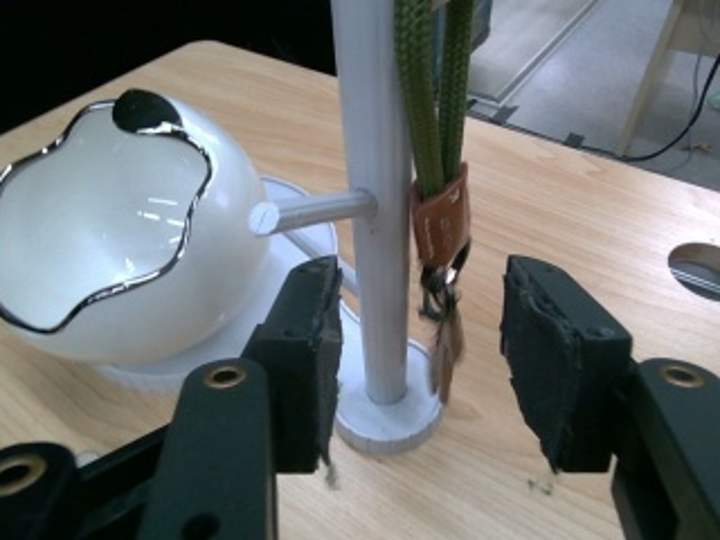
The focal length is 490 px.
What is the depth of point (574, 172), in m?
0.368
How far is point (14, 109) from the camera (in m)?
1.002
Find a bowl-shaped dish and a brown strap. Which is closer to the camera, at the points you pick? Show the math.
Bowl-shaped dish: pixel (124, 253), depth: about 28.3 cm
Brown strap: pixel (442, 212), depth: about 13.8 cm
Compare the depths: 13.8 < 28.3
Closer: brown strap
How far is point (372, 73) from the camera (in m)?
0.112
